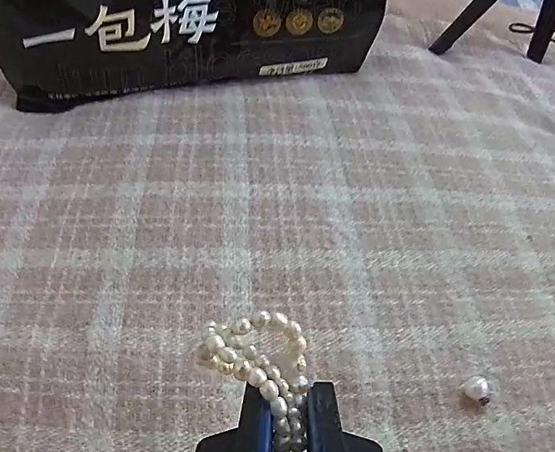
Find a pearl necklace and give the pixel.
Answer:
(263, 353)

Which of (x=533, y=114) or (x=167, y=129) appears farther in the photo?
(x=533, y=114)

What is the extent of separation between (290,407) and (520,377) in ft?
0.37

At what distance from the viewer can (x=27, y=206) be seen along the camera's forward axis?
8.39 inches

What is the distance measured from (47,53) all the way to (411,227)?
214mm

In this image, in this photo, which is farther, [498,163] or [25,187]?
[498,163]

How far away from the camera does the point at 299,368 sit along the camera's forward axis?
0.12 metres

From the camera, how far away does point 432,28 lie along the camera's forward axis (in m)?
0.41

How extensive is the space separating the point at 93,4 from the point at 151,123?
7.6cm

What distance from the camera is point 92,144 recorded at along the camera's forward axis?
0.25m

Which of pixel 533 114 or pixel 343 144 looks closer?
pixel 343 144

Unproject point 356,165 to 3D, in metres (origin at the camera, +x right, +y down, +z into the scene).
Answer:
(0.041, -0.032, 0.256)

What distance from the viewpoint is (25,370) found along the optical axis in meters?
0.16

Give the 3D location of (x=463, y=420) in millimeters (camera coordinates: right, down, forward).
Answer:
(67, 69, 162)

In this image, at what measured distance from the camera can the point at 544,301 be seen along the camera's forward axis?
0.20 m

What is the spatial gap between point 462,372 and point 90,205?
0.571ft

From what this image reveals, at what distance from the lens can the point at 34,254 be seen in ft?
0.64

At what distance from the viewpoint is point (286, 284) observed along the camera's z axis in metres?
0.20
